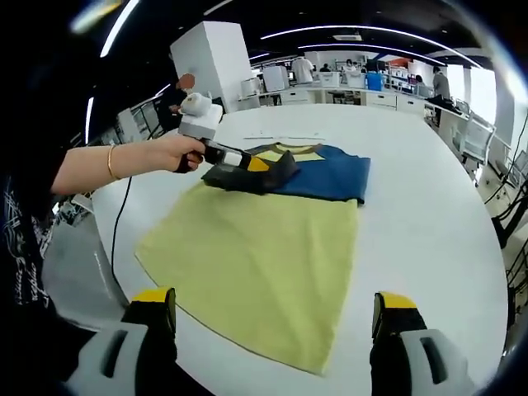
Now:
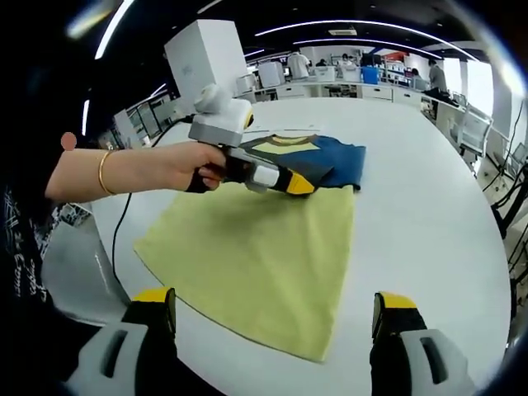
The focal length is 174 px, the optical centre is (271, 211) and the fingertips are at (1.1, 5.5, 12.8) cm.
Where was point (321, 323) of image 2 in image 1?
[321, 337]
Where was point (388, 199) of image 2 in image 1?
[392, 213]
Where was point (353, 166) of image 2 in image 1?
[358, 178]
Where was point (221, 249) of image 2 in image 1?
[220, 258]
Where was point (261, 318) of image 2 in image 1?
[260, 329]
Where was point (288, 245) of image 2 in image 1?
[289, 257]
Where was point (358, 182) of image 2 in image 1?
[362, 196]
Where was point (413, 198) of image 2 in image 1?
[416, 212]
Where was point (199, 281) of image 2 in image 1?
[198, 290]
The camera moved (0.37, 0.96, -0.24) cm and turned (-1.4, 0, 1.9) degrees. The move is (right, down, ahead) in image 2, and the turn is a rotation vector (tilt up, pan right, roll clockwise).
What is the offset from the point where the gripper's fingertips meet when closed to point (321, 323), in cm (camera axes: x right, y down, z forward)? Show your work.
In image 1: (321, 337)
Lens distortion: too large to triangulate
Depth by eye ≈ 13.3 cm
Right of the camera ≈ 4.6 cm
Down from the camera ≈ 10.4 cm
From the fingertips = (right, down, depth) - fingertips = (4.6, 10.4, 13.3) - (1.1, 5.5, 12.8) = (3.5, 4.9, 0.5) cm
Between the fingers? no
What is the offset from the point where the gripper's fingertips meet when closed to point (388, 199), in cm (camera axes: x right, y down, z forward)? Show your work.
In image 1: (392, 213)
Lens distortion: too large to triangulate
Depth by eye ≈ 21.8 cm
Right of the camera ≈ 17.6 cm
Down from the camera ≈ -1.9 cm
From the fingertips = (right, down, depth) - fingertips = (17.6, -1.9, 21.8) - (1.1, 5.5, 12.8) = (16.5, -7.4, 9.0) cm
Between the fingers? no
